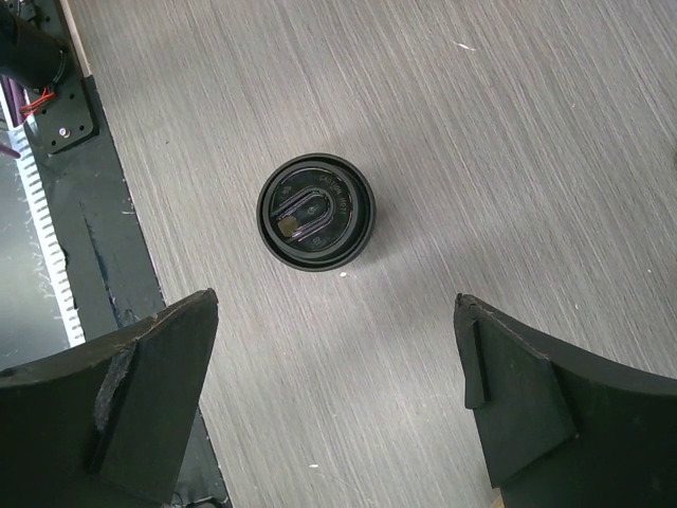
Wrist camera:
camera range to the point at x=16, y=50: 0.409 meters.
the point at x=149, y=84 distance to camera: 0.452 meters.
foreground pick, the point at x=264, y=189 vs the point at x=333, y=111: The point at x=264, y=189.
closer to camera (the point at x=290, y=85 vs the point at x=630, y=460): The point at x=630, y=460.
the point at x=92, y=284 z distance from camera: 0.453 meters.
